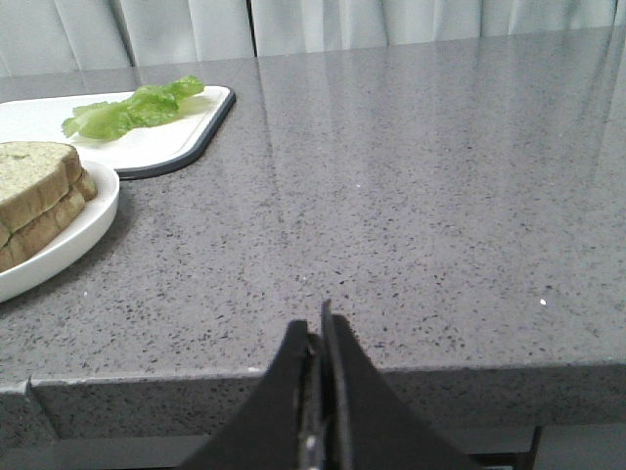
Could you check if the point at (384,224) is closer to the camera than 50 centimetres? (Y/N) Y
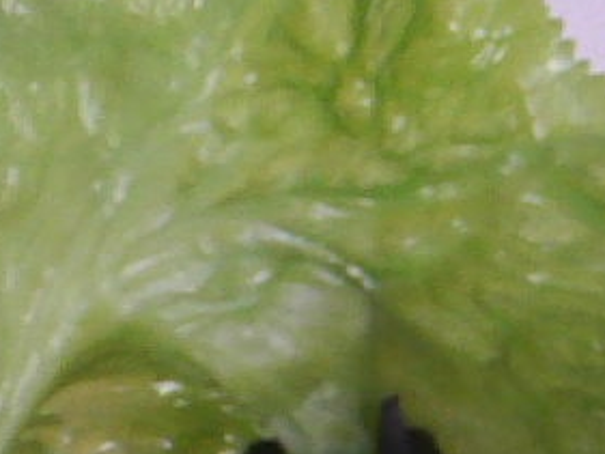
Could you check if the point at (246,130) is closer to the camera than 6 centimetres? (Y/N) N
